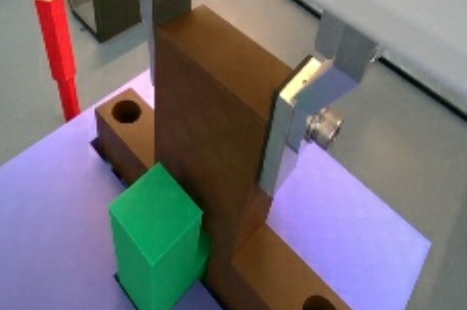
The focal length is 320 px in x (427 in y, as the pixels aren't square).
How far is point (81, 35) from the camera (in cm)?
38.0
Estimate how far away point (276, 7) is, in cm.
45.6
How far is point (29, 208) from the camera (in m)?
0.200
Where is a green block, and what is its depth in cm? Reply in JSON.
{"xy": [161, 251], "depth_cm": 13.5}
